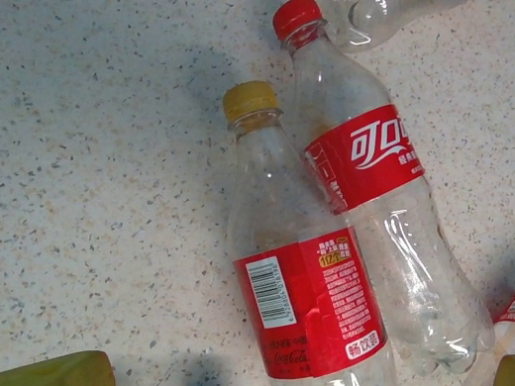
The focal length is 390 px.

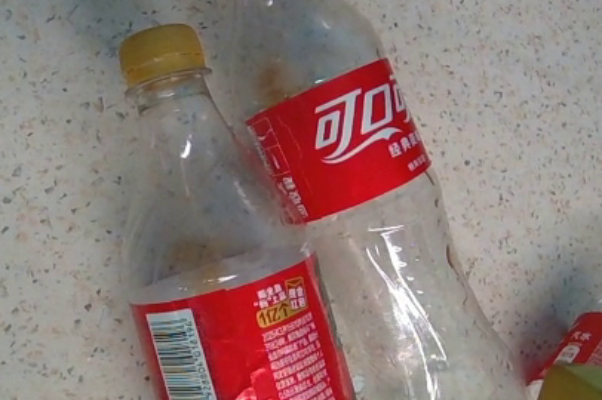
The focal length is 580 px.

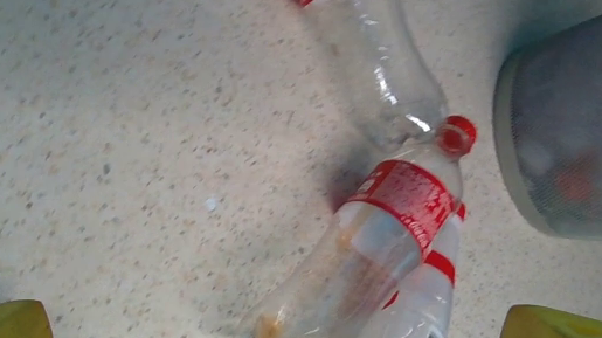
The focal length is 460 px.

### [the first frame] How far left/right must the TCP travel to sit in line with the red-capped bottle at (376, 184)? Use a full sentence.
Relative to the jaws, the side-to-side position of the red-capped bottle at (376, 184) is 41 mm to the right.

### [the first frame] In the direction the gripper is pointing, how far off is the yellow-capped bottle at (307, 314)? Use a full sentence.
Only counting the approach direction, the yellow-capped bottle at (307, 314) is forward of the fingertip plane by 78 mm.

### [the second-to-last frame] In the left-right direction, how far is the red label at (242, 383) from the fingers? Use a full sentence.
Relative to the jaws, the side-to-side position of the red label at (242, 383) is 2 mm to the left.

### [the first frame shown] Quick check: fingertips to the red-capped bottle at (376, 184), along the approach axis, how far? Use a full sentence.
The axial distance from the jaws to the red-capped bottle at (376, 184) is 138 mm.

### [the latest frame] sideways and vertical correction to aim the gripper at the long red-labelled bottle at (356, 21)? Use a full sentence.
The in-plane displacement between the gripper axis and the long red-labelled bottle at (356, 21) amounts to 53 mm to the right and 18 mm up.

